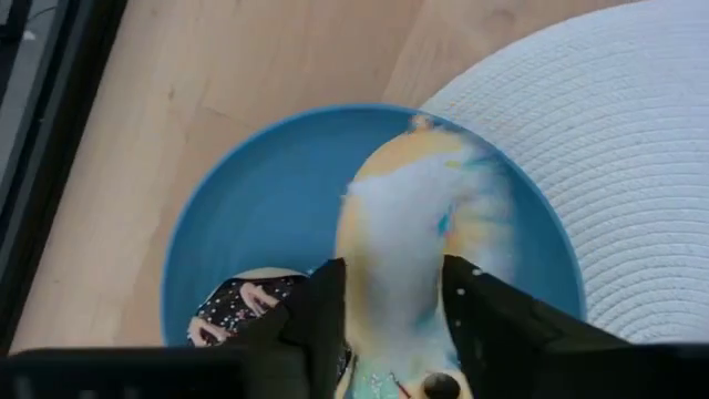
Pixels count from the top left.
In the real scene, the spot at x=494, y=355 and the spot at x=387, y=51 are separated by 6.5 inches, point to point.
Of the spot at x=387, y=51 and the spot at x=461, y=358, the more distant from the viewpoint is the spot at x=387, y=51.
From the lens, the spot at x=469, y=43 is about 7.4 inches away.
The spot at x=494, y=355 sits 2.8 inches from the camera.
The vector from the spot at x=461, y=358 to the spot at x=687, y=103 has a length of 7.2 inches.
